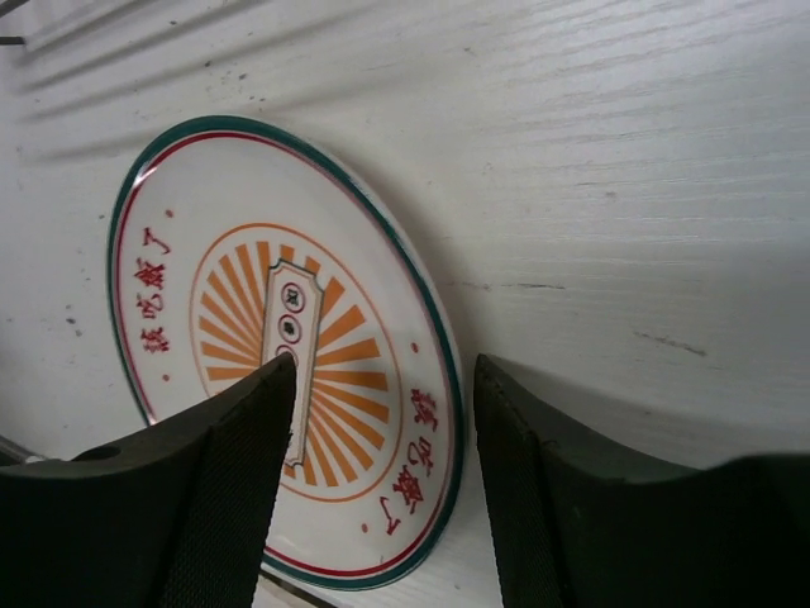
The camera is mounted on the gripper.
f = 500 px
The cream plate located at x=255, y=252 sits 7.2 inches from the camera.
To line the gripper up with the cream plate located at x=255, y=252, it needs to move 2.0 inches to the left.
